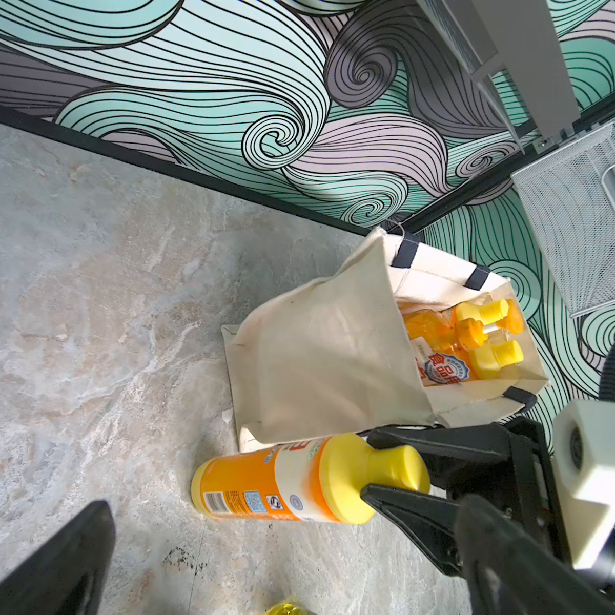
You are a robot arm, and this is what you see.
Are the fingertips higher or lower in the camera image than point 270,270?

lower

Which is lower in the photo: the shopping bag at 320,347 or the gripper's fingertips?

the gripper's fingertips

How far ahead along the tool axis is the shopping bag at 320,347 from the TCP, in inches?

8 in

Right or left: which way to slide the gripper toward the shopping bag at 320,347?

right

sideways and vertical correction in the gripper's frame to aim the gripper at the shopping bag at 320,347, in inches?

right by 1 in, down by 3 in

